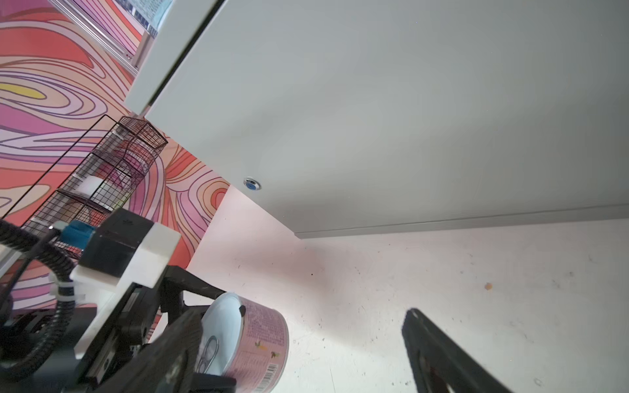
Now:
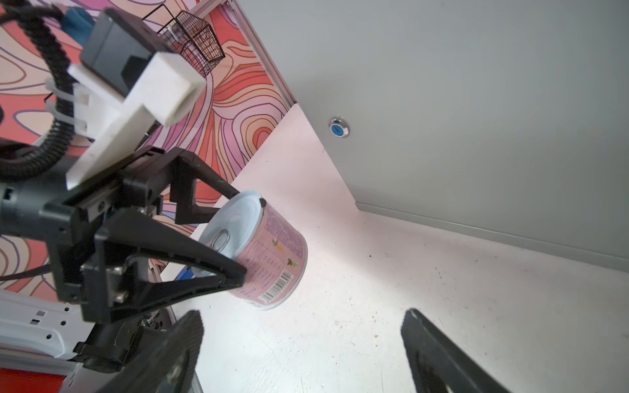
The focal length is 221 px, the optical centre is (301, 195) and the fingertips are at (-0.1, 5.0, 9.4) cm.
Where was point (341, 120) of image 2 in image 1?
[251, 179]
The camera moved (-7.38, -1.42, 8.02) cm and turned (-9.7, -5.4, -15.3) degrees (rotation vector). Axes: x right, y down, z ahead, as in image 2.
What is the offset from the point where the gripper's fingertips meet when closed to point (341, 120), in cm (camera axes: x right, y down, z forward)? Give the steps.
In image 1: (251, 179)
Lens distortion: small
Corrected for the turn = (251, 179) rotated by (9.7, 5.4, 15.3) degrees = (282, 131)
Parallax in x = 282 - 341 = -59 px
Pixels from centre = 282 - 301 = -19 px
Depth = (focal length · move right - pixels from centre · move ahead) / parallax = (221 · (-7.38) - (-19) · 8.02) / (-59) = (-1630.98 - (-152.38)) / (-59) = -1478.6 / (-59) = 25.1 cm
Right of the camera ≈ 4.6 cm
Down from the camera ≈ -8.0 cm
From the fingertips = (right, down, depth) - fingertips = (4.6, -8.0, 25.1) - (-0.1, 5.0, 9.4) = (4.7, -13.0, 15.7) cm
Between the fingers? no
